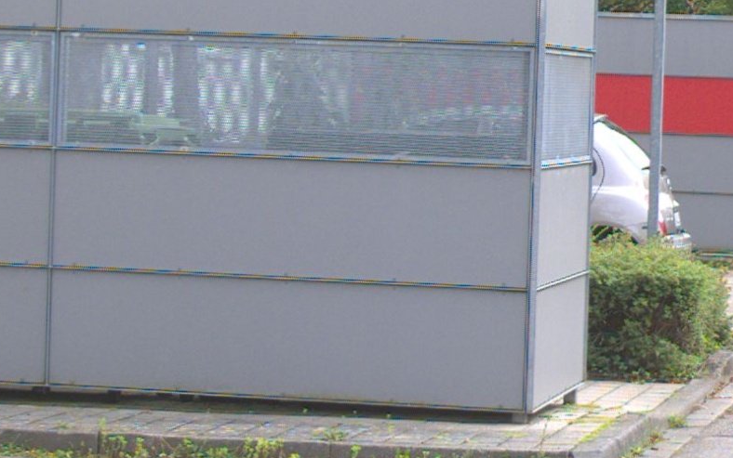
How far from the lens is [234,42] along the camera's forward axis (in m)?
14.6

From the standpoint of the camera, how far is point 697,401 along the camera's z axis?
16237 mm

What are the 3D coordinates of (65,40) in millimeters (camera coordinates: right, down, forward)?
(-1390, -867, 14729)

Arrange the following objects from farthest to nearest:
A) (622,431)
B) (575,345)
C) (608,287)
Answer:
1. (608,287)
2. (575,345)
3. (622,431)

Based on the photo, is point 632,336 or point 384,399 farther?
point 632,336

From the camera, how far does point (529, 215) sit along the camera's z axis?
1425 cm

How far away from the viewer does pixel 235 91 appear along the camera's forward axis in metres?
14.5

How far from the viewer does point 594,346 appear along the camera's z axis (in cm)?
1546

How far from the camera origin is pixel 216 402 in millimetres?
14958

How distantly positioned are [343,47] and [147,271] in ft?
4.51

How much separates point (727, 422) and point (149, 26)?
11.5ft

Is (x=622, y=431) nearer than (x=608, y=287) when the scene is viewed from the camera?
Yes

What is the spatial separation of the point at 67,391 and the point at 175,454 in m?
1.88

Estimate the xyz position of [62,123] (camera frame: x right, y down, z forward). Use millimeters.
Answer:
(-1413, -489, 14858)

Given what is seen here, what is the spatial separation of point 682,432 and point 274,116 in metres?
2.45

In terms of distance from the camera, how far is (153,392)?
607 inches

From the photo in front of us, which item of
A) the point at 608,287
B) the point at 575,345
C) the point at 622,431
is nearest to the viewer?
the point at 622,431

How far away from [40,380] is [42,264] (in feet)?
1.79

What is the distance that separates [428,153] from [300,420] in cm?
133

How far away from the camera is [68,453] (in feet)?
44.7

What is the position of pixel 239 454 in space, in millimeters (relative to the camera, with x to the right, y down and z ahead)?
(-534, 949, 13522)

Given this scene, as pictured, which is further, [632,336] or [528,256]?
[632,336]

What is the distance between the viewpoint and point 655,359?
17527mm
